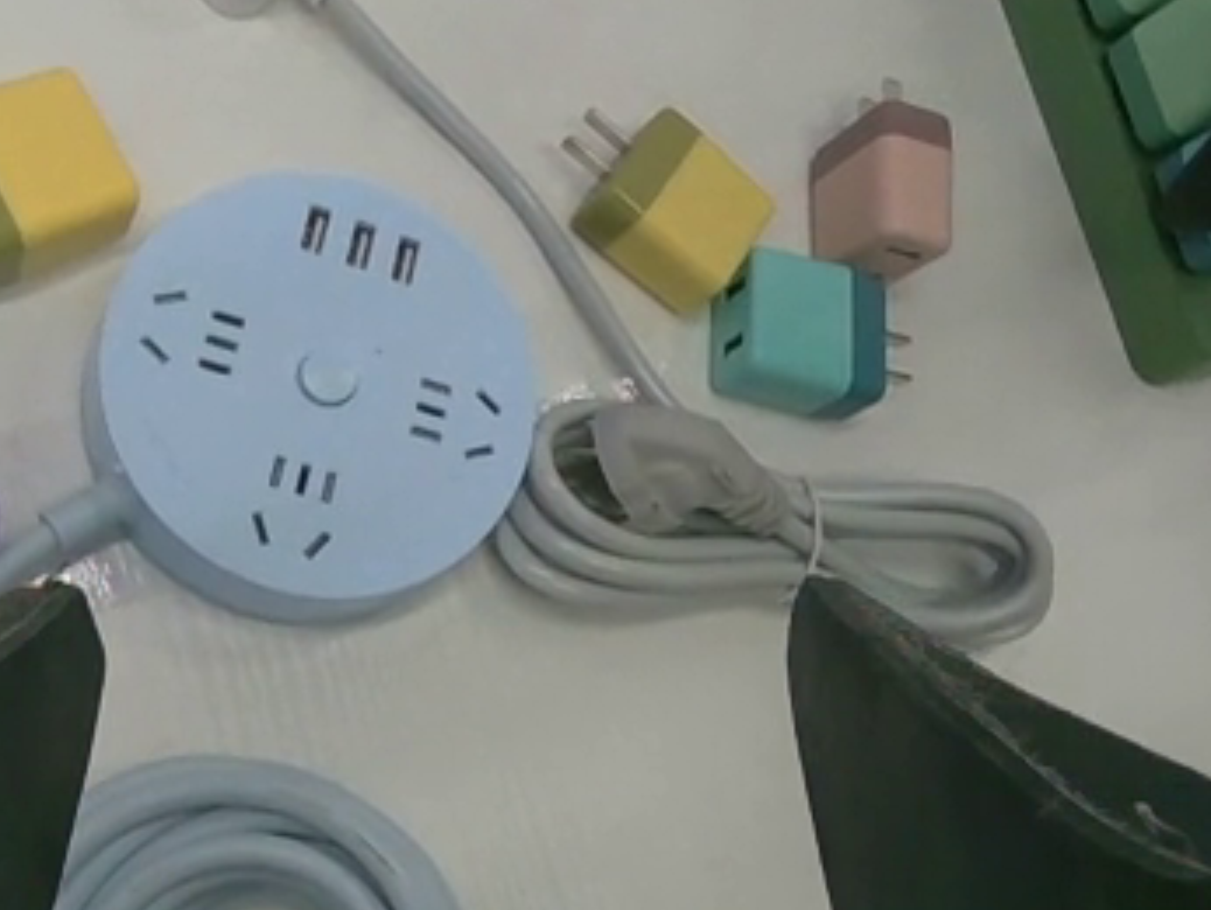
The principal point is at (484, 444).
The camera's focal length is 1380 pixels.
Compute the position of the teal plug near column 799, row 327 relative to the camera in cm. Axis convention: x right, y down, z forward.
[8.9, -3.3, 38.8]

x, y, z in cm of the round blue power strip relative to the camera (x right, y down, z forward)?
[-4.1, -1.3, 32.2]

